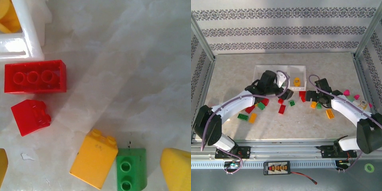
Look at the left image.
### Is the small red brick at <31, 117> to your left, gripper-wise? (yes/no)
Yes.

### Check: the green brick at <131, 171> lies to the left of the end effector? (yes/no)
No.

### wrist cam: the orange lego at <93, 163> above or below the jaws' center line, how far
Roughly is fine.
Down: 40 mm.

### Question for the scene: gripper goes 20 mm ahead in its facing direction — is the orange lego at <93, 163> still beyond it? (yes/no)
Yes.

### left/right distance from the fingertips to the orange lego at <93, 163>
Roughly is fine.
Right: 8 mm.

